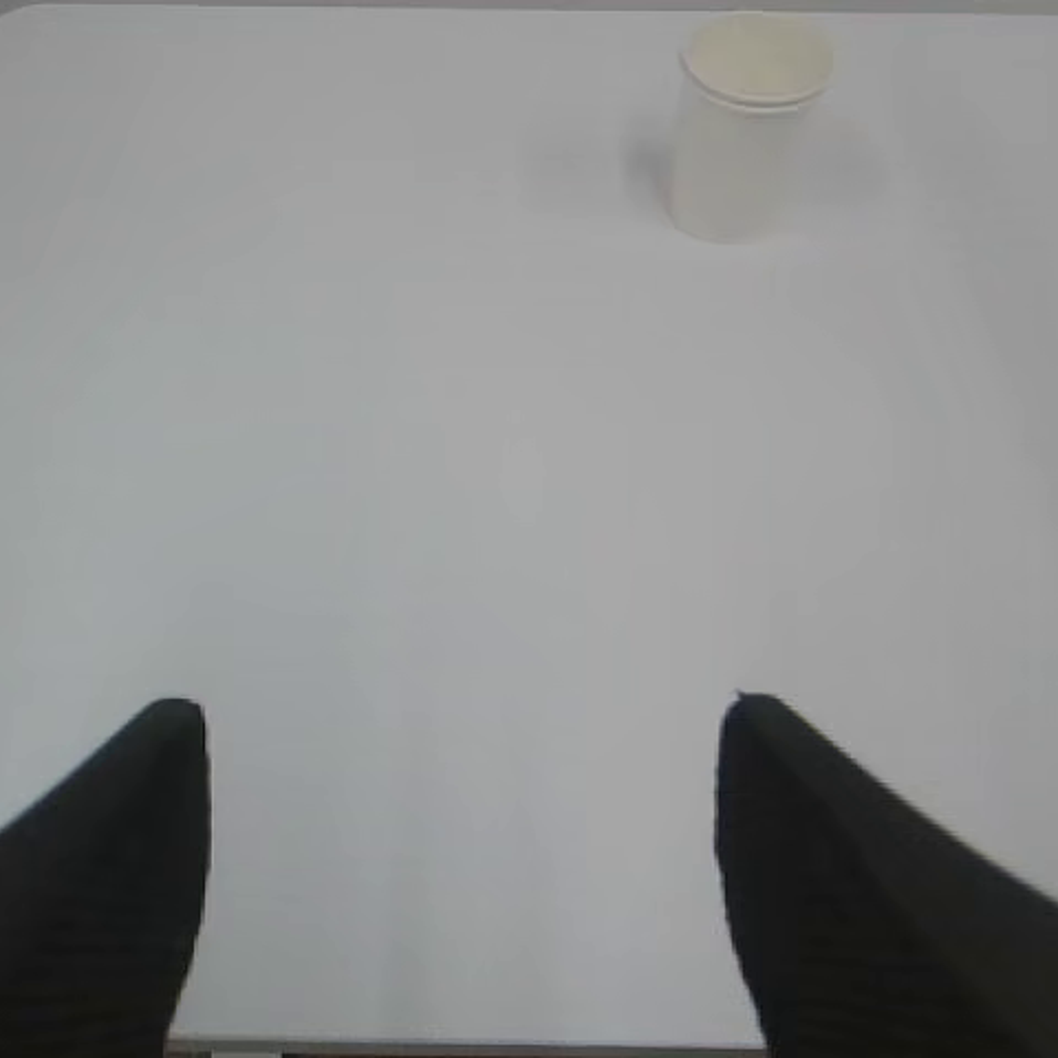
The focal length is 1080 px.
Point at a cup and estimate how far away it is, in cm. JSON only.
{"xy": [757, 67], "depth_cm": 51.0}
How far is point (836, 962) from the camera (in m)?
0.09
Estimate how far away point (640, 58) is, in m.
0.64
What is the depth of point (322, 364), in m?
0.49
